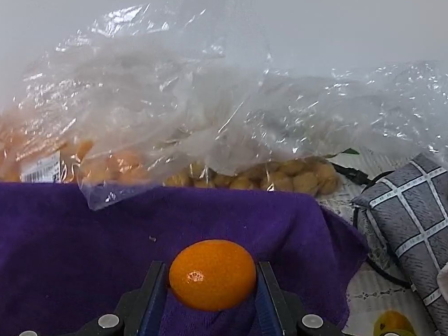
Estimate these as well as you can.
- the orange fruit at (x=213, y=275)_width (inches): 1.4
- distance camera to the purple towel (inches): 7.4
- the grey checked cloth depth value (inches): 6.8
